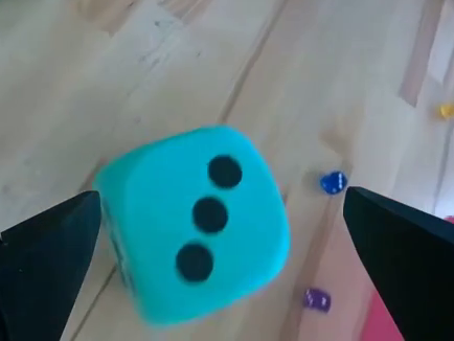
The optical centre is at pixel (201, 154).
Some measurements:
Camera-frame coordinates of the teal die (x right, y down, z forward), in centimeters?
-0.2, 2.8, 15.0
